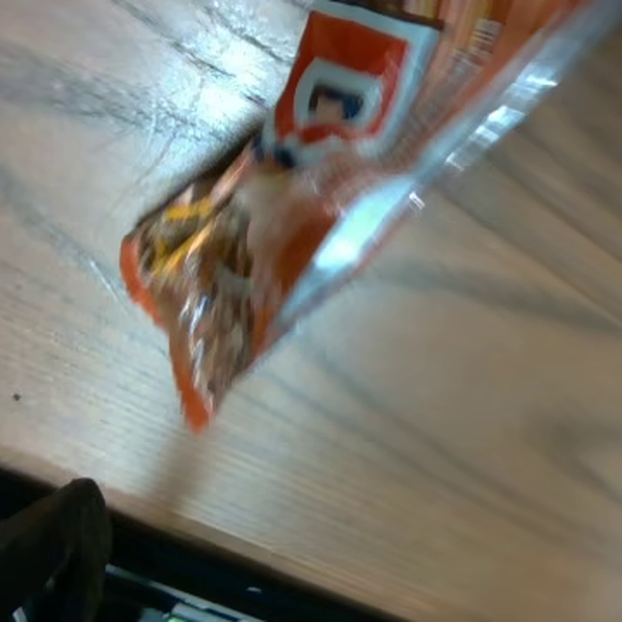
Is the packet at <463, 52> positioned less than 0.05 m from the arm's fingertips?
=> No
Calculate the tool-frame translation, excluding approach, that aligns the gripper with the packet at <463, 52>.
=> Right 0.017 m, then up 0.071 m
